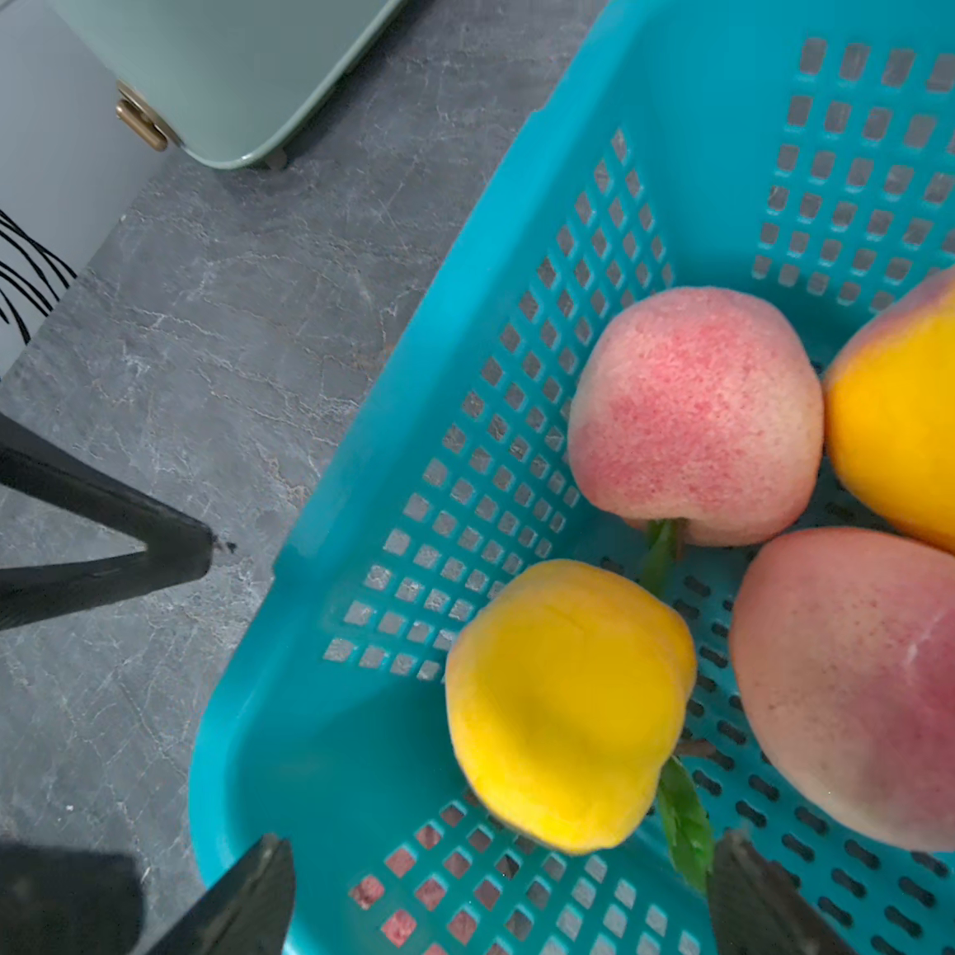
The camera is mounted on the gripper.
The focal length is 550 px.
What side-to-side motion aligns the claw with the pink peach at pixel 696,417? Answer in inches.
2.0 in right.
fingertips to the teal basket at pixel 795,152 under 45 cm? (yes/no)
Yes.
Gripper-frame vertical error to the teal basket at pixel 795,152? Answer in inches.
3.9 in up.
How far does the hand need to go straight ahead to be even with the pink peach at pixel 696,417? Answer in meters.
Roughly 0.076 m.
